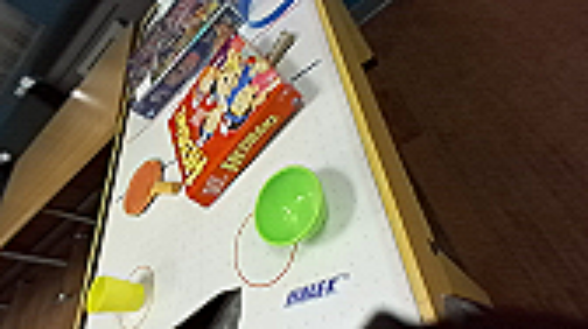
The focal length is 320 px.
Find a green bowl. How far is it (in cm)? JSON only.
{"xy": [292, 215], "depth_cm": 46.2}
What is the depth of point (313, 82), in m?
0.569
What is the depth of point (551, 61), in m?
1.098
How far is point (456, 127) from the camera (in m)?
1.213
